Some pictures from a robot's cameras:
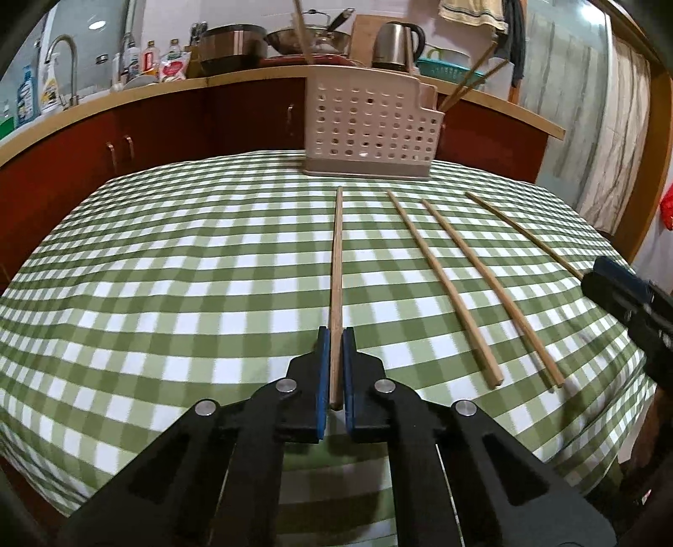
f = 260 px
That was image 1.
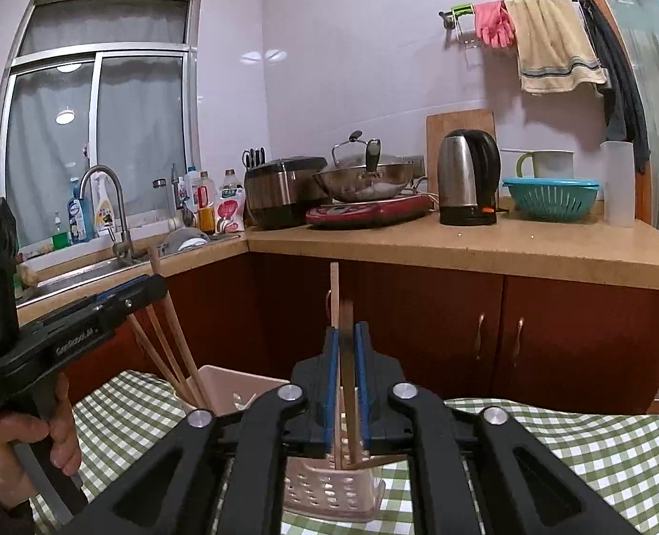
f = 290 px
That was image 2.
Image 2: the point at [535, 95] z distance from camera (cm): 64.7
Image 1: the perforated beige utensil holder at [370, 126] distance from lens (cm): 28.3
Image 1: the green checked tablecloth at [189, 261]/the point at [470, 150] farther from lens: point at [470, 150]
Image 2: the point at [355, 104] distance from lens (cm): 112.6
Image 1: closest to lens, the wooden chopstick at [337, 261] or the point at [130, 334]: point at [130, 334]
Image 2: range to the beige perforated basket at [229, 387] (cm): 27.4
